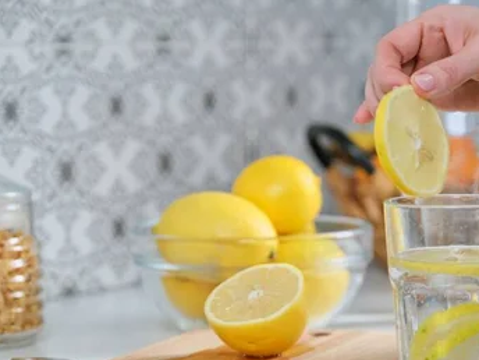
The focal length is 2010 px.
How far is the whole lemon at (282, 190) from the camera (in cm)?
140.1
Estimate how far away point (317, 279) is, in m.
1.376
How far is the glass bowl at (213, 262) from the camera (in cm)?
137.3
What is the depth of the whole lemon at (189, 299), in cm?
136.7
